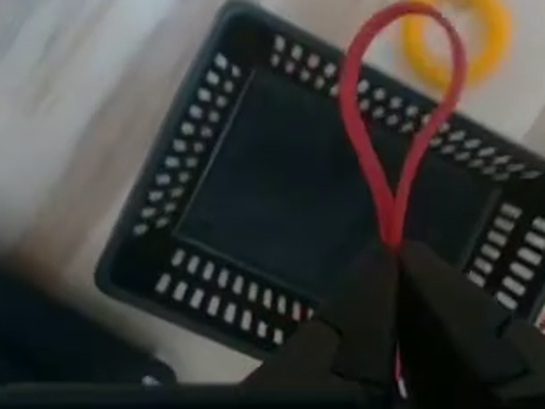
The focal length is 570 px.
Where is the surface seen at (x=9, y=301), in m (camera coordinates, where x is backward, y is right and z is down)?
(-0.240, -0.102, 0.038)

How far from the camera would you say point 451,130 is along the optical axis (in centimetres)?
20.7

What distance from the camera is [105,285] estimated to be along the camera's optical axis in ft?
0.68

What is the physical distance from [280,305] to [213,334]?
0.146 ft

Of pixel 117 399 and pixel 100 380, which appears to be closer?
pixel 117 399

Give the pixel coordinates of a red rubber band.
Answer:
[390,112]

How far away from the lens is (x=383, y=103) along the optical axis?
8.55 inches

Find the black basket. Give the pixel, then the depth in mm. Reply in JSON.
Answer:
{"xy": [229, 128], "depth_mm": 248}

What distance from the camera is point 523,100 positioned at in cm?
24.7

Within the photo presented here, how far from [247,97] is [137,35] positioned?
0.172 feet

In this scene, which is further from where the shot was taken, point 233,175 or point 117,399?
point 233,175

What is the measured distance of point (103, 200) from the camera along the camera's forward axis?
256 millimetres

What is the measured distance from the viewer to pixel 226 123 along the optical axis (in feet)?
0.81

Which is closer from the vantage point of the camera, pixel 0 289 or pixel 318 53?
pixel 318 53

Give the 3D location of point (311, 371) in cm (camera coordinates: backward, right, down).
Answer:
(-6.1, 0.4, 1.8)

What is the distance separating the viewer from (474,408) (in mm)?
61

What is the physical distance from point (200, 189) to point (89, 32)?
0.08 meters

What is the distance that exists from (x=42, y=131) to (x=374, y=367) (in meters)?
0.22

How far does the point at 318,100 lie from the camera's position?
0.806 ft
